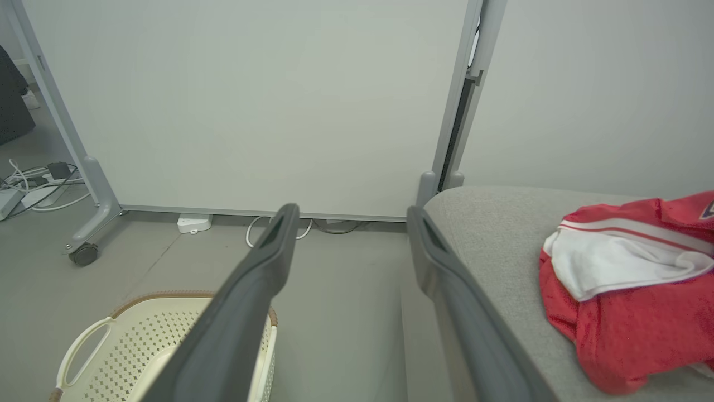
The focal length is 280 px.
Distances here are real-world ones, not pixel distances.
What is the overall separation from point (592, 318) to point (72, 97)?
104.7 centimetres

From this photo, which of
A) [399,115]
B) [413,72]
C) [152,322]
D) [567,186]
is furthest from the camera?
[567,186]

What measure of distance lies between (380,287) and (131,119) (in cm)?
76.1

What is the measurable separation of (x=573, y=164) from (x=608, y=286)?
64.4 centimetres

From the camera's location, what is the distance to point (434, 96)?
0.63 m

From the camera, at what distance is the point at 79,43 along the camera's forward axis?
570 millimetres

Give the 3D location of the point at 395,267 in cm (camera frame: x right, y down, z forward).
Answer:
(11.5, 19.3, 76.5)

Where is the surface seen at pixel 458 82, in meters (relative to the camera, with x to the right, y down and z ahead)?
(0.234, -0.261, 0.610)

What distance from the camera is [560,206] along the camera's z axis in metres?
0.40

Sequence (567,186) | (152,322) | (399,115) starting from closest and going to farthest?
(152,322)
(399,115)
(567,186)

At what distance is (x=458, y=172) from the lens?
29.01 inches

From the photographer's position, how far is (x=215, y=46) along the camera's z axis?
57.6 cm

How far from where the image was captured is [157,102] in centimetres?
64.4

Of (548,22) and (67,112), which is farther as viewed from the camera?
(67,112)

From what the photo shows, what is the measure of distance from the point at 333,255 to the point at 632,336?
0.67m

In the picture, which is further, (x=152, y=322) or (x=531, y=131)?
(x=531, y=131)

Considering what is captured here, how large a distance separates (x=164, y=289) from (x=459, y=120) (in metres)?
0.84

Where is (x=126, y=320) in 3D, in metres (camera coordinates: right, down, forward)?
(-0.401, 0.215, 0.463)

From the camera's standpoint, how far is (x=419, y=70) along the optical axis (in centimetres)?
59.8

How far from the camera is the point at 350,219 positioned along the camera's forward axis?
83.4 cm

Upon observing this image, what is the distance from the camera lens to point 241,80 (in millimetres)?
615

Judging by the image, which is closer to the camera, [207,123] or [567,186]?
[207,123]

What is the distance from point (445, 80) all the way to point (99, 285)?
3.223 feet
